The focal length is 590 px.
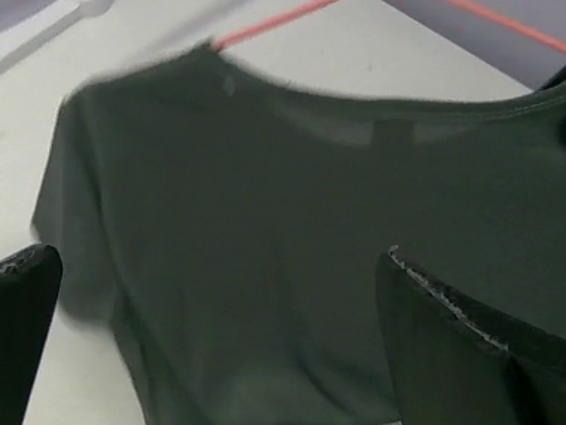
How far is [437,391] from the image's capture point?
0.10m

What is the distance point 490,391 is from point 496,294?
30.2 centimetres

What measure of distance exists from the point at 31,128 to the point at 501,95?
56.8 cm

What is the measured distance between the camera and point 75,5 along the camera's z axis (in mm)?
715

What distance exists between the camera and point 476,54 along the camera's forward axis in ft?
2.71

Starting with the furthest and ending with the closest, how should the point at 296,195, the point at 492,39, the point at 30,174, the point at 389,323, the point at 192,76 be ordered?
the point at 492,39 → the point at 30,174 → the point at 296,195 → the point at 192,76 → the point at 389,323

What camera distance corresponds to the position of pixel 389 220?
0.36 m

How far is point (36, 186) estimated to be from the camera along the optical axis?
1.927 ft

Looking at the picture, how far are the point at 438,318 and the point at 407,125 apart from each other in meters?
0.22

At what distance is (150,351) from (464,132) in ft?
1.01

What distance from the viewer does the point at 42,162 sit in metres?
0.60

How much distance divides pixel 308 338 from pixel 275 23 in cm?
45.7

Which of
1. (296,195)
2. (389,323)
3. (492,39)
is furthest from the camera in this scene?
(492,39)

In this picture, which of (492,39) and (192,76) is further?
(492,39)

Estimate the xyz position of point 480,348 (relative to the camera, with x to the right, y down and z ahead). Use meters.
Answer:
(0.029, 0.020, 0.087)

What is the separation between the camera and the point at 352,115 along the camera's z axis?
12.57 inches

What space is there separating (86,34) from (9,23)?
99mm

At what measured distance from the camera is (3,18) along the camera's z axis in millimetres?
694

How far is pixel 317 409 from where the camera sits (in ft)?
1.54

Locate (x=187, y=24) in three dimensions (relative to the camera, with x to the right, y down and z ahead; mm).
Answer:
(-125, -246, 749)

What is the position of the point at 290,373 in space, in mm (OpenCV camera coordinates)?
(5, 126, 462)

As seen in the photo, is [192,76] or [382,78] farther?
[382,78]

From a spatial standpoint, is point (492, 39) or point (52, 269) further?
point (492, 39)
